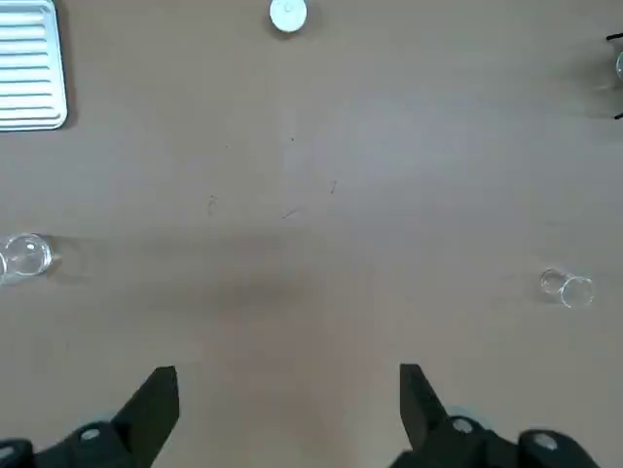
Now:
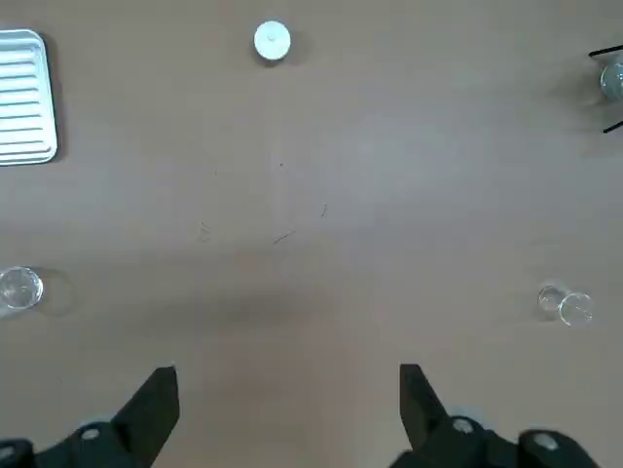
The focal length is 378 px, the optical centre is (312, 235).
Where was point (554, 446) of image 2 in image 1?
on the gripper
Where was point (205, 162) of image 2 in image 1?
[216, 134]
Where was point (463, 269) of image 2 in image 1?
[468, 250]
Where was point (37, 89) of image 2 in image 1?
[47, 53]
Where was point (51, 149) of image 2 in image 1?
[60, 116]
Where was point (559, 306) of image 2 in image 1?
[560, 289]
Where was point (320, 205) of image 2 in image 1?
[330, 181]
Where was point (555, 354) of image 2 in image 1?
[553, 336]
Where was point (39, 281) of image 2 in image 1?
[48, 248]
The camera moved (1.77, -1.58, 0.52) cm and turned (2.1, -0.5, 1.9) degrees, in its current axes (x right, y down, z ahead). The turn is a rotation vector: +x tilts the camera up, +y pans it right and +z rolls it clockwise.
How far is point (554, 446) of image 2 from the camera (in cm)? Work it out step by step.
Match in image 1: it moves with the camera, so can't triangulate
Estimated depth ≈ 8.7 cm
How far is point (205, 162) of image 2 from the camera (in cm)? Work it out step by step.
Match in image 1: (216, 134)
Lens distortion: small
Corrected for the turn = (216, 134) rotated by (-2.1, 0.5, -1.9) degrees = (217, 152)
Parallax in x = 217 - 205 = 12 px
Pixels from centre = 217 - 312 = -95 px
Depth = (focal length × move right - pixels from centre × move ahead) / parallax = (378 × 1.77 - (-95) × 0.52) / 12 = (669.06 - (-49.4)) / 12 = 718.46 / 12 = 59.9 cm
